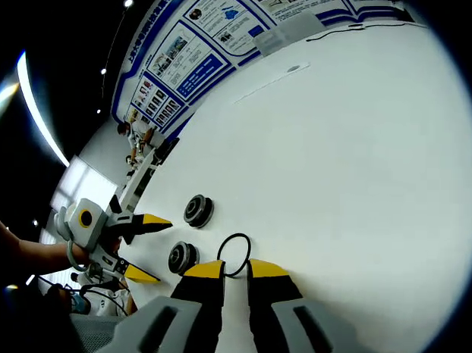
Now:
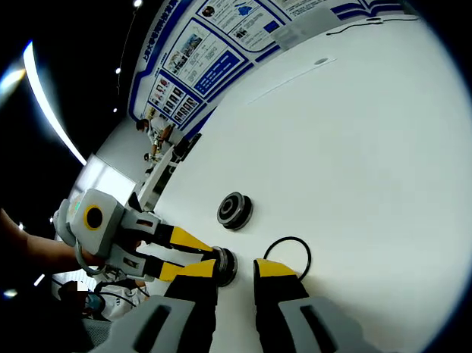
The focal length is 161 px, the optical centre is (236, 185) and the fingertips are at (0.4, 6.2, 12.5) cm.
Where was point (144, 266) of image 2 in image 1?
[115, 264]
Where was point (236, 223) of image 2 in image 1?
[199, 222]
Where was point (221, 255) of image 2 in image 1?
[184, 249]
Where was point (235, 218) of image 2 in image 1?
[197, 217]
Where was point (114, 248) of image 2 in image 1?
[97, 243]
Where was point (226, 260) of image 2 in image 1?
[188, 254]
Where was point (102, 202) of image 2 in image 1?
[92, 207]
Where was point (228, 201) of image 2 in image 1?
[193, 202]
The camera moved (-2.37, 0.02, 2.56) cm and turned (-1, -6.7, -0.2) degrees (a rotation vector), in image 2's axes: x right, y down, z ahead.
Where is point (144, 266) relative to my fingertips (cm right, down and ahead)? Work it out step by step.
In image 1: (115, 264)
Lens distortion: too large to triangulate
Depth: about 13.1 cm
Right of the camera: about -9.4 cm
Down from the camera: about 8.4 cm
Offset = (right, down, depth) - fingertips = (-9.4, 8.4, 13.1) - (0.4, 6.2, 12.5) = (-9.8, 2.2, 0.6) cm
Would closing now pinch that exact spot? no
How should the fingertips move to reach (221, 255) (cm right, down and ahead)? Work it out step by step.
In image 1: (184, 249)
Lens distortion: too large to triangulate
Depth: about 14.5 cm
Right of the camera: about -1.4 cm
Down from the camera: about 6.8 cm
Offset = (right, down, depth) - fingertips = (-1.4, 6.8, 14.5) - (0.4, 6.2, 12.5) = (-1.8, 0.6, 2.0) cm
Would closing now pinch that exact spot? no
